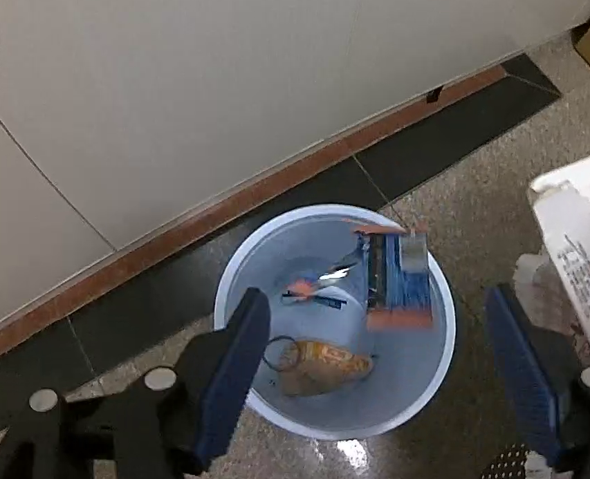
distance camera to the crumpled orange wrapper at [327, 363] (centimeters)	61.4
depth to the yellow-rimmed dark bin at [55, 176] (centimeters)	Not found.
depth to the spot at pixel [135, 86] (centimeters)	35.0
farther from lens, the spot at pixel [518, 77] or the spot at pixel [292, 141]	spot at pixel [518, 77]
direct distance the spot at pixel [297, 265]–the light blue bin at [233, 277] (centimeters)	17.1
